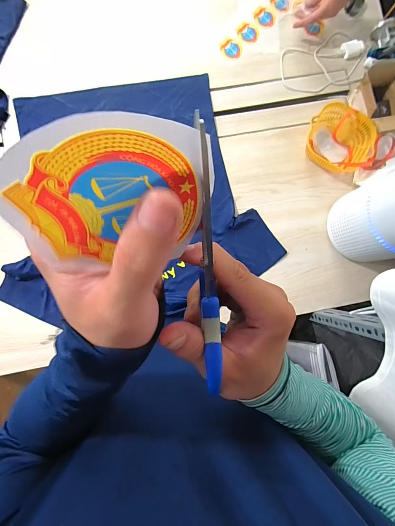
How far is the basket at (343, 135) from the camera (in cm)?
74.2
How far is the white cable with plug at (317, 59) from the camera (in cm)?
77.9
